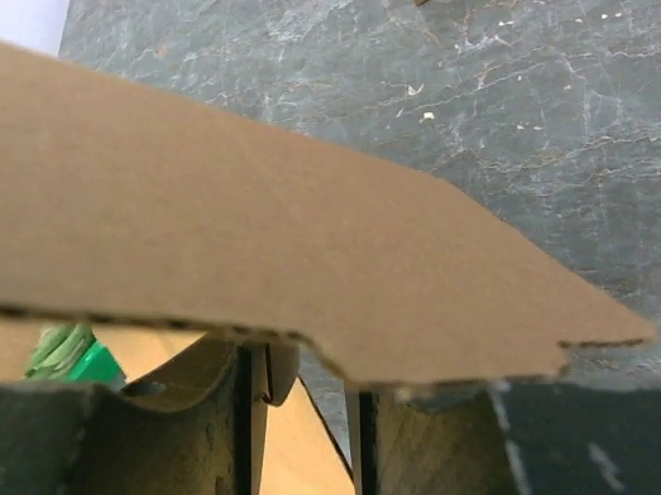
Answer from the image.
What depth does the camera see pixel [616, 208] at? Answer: 0.278 m
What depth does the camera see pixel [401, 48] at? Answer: 0.368 m
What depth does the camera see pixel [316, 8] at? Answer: 0.421 m
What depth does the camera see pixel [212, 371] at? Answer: 0.084 m
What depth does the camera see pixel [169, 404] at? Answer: 0.065 m
